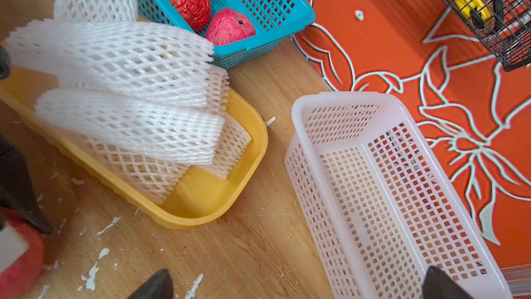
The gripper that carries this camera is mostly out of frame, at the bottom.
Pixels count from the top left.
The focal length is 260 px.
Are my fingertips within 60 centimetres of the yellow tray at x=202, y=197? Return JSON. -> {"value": true}
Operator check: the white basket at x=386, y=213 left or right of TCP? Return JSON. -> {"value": "right"}
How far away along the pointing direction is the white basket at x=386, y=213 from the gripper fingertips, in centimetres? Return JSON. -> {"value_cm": 30.0}
